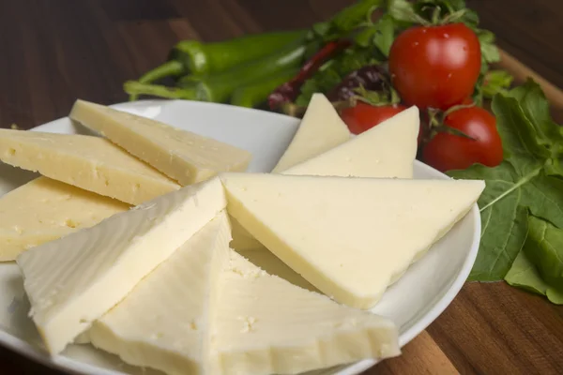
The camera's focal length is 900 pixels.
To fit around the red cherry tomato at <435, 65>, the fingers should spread 0.043 m.
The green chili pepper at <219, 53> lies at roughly 0.517 m from the camera.
